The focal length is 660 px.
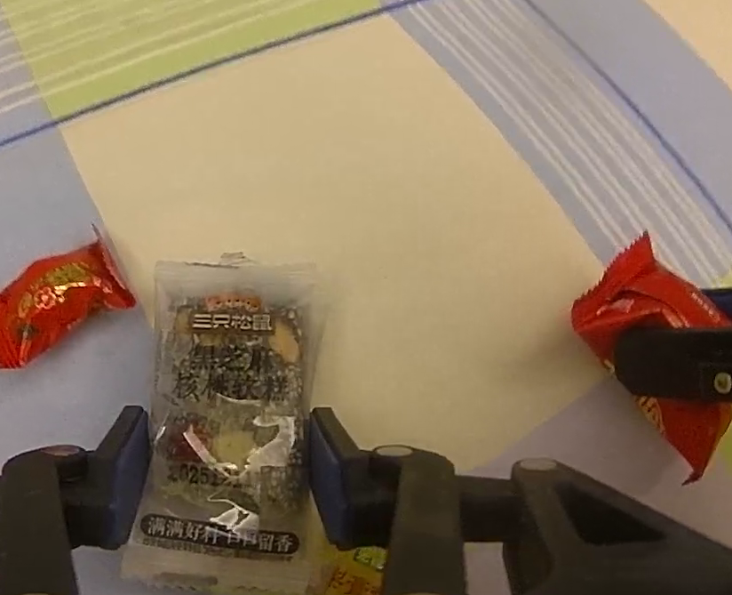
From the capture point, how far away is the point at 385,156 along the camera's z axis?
0.765 ft

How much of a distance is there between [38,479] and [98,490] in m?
0.014

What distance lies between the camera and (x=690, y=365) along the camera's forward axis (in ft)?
0.525

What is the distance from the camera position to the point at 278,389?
0.497 feet

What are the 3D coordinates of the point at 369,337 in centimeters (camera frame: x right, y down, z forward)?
(0.1, 1.2, 20.0)

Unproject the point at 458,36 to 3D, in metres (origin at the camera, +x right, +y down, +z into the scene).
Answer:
(0.044, -0.111, 0.271)

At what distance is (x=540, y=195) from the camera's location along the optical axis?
0.237m

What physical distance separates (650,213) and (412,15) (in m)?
0.131

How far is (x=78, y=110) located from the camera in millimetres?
220

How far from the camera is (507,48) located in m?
0.273

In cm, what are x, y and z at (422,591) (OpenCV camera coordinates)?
(0.7, 3.2, 6.8)

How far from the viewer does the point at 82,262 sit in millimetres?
180

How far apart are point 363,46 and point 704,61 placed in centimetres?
18.7

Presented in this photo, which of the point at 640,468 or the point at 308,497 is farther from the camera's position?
the point at 640,468

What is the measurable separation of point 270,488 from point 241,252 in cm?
8.6

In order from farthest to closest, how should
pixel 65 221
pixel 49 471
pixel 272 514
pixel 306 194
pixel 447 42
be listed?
pixel 447 42, pixel 306 194, pixel 65 221, pixel 272 514, pixel 49 471

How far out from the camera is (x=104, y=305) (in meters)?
0.179

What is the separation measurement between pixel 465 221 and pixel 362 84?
0.069m

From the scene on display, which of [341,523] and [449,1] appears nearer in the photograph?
[341,523]

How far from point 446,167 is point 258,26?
0.322ft

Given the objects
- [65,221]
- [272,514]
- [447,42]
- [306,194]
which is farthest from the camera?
[447,42]

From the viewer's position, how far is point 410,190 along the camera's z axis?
228mm
